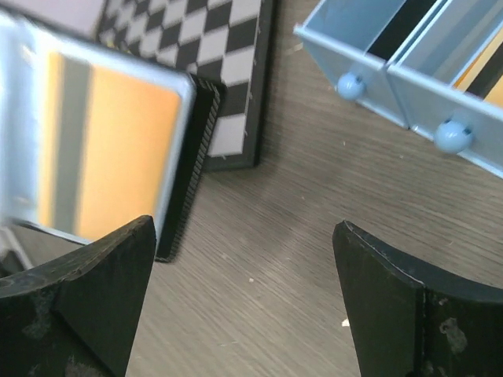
Quick one: is the gold-orange credit card at pixel 110,115 under 3 centimetres wide?
no
